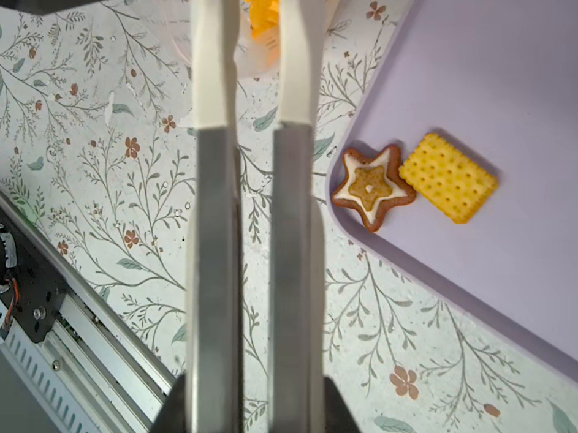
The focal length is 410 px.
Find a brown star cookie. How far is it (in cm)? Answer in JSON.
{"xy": [372, 192], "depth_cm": 25.5}
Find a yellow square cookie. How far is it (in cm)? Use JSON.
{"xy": [441, 173], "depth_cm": 24.7}
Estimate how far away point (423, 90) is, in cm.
26.2
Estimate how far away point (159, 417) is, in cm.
8.0
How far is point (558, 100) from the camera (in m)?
0.229
